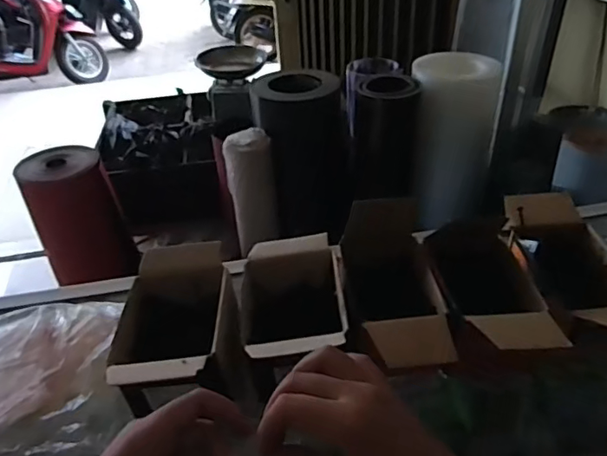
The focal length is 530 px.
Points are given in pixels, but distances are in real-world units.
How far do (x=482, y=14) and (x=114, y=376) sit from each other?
190.6 centimetres

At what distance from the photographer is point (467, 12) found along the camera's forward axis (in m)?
2.07

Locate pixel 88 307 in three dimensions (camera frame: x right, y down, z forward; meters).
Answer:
(-0.228, 0.084, 0.566)

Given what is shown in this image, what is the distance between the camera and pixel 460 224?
536 millimetres

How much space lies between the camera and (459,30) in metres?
2.19

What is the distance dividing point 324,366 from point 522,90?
5.832 feet

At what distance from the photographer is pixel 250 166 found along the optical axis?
1.39 meters

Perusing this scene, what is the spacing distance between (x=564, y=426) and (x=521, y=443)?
4.7 cm

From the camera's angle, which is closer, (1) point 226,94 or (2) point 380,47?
(1) point 226,94

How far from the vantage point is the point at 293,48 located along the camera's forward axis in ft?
8.14

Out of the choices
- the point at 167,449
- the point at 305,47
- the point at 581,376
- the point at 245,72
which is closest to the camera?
the point at 167,449

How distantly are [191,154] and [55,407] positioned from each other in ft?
4.61

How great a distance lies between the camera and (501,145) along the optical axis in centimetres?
192.3

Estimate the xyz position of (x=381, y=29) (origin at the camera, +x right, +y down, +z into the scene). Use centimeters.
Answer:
(37.6, -95.3, 256.4)

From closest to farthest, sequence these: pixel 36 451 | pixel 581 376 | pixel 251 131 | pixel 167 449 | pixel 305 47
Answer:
pixel 167 449, pixel 36 451, pixel 581 376, pixel 251 131, pixel 305 47

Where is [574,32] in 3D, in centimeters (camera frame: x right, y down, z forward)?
(87.3, -63.0, 172.2)

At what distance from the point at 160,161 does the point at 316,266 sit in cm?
133.0

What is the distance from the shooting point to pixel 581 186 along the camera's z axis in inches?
42.69

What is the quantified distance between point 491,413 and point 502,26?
1.61 metres

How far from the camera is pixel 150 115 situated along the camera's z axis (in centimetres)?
229.1

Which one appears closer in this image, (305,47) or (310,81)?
(310,81)

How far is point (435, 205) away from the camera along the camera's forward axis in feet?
5.30

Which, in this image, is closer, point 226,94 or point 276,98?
point 276,98
